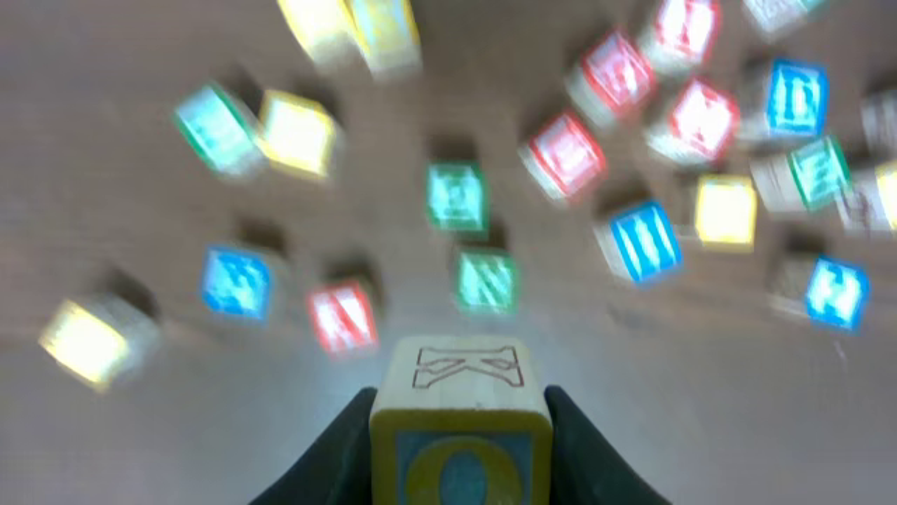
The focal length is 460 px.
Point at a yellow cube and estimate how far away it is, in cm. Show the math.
Position in the image: (726, 195)
Edges: (695, 209), (755, 214)
Size in the image = sqrt((755 - 695)^2 + (214 - 209)^2) = 60 px
Actual size ≈ 3.3 cm
Distance = focal length * actual size / size in the image = 460 * 3.3 / 60 = 25.3 cm
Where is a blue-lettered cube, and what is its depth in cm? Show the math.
Position in the image: (637, 237)
Edges: (608, 260), (673, 231)
Size in the image = sqrt((673 - 608)^2 + (260 - 231)^2) = 71 px
Actual size ≈ 3.7 cm
Distance = focal length * actual size / size in the image = 460 * 3.7 / 71 = 24.0 cm
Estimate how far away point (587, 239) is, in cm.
27.2
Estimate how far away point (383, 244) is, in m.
0.27
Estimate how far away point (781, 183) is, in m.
0.25
